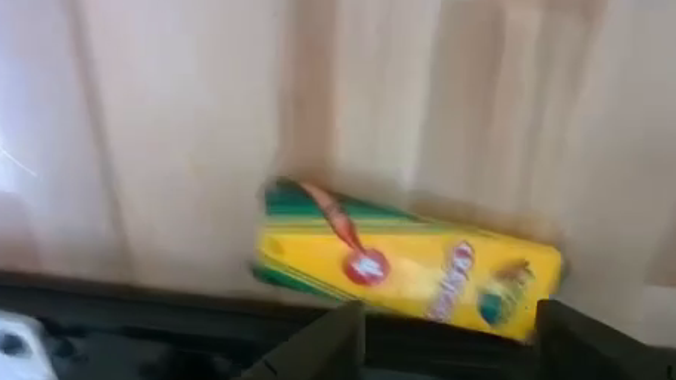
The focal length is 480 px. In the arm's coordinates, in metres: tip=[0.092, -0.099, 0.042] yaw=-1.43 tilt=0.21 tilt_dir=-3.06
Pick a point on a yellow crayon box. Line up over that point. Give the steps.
Yellow crayon box: pixel (460, 275)
Going straight down, the gripper lands at: (444, 199)
Error right in the picture ≈ 0.006 m
Error up in the picture ≈ -0.023 m
Picture right, in the arm's axes = (cos(yaw), sin(yaw)) = (cos(-1.43), sin(-1.43)) = (0.140, -0.990)
Picture up, in the arm's axes = (-sin(yaw), cos(yaw)) = (0.990, 0.140)
Move = error right × picture right + error up × picture up = 0.006 × (0.140, -0.990) + (-0.023) × (0.990, 0.140) = (-0.022, -0.009) m
Goal = tip + move = (0.092, -0.099) + (-0.022, -0.009) = (0.070, -0.108) m
Length of the move = √((-0.022)² + (-0.009)²) = 0.024 m
Lined up before the move (within 0.02 m)? 0.024 ≥ 0.02, so no
